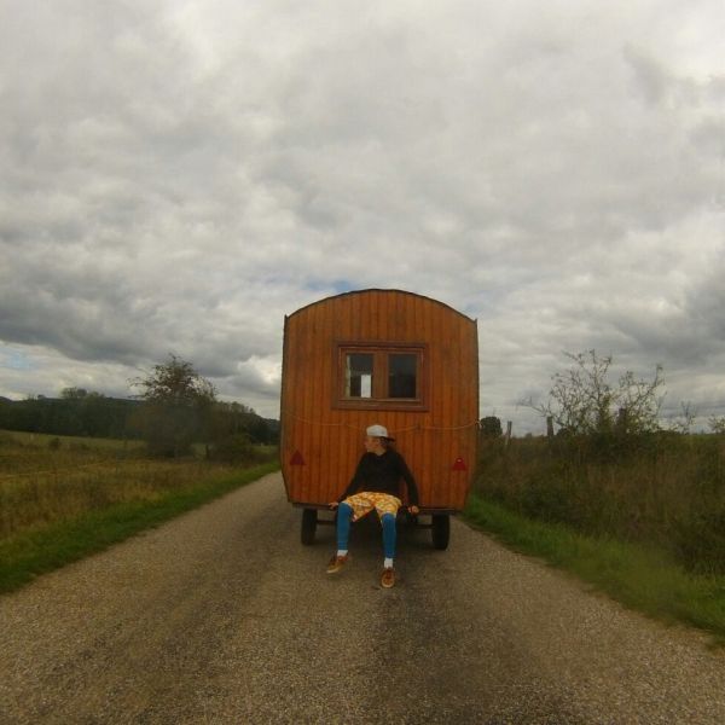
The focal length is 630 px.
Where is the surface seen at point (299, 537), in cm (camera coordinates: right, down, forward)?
(-95, 262, 951)

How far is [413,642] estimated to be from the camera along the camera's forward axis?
15.4 feet

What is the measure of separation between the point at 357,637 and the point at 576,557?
3879mm

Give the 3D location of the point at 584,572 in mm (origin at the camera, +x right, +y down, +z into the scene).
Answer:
(2464, 2330, 7047)

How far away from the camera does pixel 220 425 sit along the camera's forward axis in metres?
34.6

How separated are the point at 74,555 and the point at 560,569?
562 centimetres

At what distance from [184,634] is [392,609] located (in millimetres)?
1855

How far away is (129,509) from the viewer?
36.6ft

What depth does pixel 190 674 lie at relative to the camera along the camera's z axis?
3.90m

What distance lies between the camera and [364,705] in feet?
11.7

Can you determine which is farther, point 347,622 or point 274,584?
point 274,584

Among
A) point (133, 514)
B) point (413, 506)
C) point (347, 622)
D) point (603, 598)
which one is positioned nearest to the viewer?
point (347, 622)

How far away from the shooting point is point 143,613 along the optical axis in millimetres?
5152

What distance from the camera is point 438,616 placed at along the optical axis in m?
5.39

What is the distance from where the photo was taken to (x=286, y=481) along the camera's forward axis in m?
8.19

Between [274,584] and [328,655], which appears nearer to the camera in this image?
[328,655]

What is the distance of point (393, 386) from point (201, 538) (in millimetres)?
3573

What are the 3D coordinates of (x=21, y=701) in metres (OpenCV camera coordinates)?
(-1.86, 1.85, 3.46)

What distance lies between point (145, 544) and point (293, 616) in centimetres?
396

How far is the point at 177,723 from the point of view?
10.7 feet

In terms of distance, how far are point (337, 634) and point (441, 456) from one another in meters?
3.53

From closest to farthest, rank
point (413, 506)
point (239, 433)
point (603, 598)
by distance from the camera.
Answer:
point (603, 598) < point (413, 506) < point (239, 433)

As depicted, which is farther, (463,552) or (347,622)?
(463,552)
